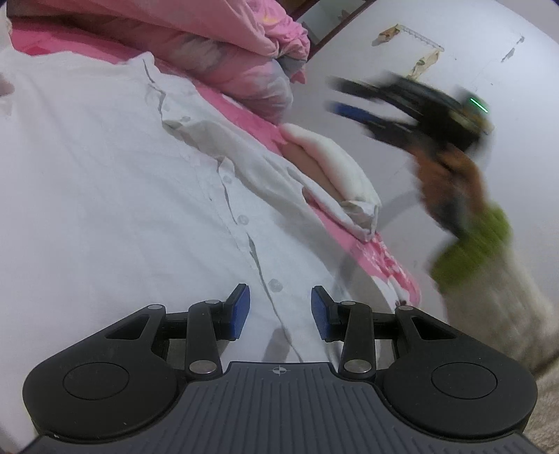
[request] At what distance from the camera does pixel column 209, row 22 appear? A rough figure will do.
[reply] 16 in.
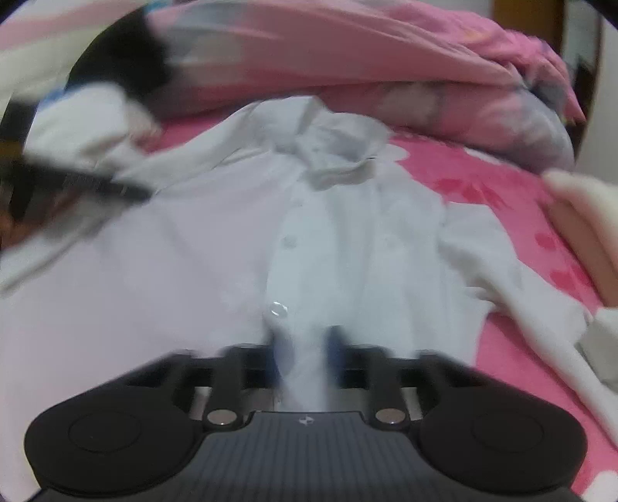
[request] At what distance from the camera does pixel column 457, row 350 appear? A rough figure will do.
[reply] 6 in.
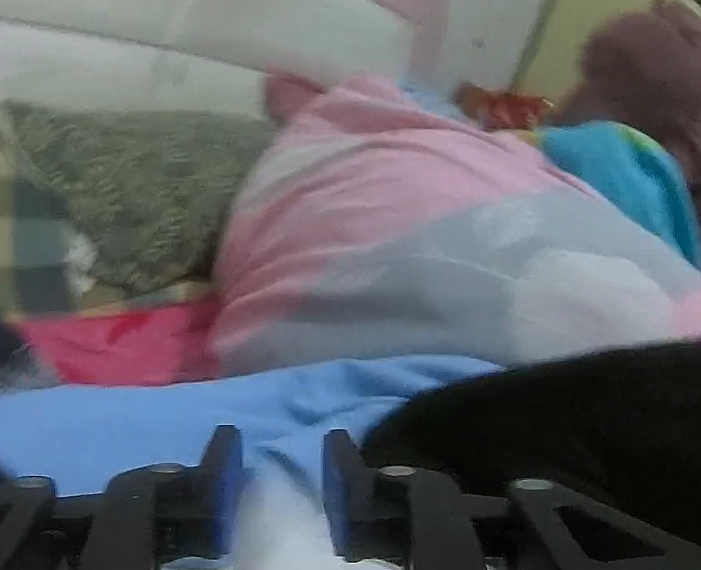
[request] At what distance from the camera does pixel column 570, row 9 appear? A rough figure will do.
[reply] 73 in.
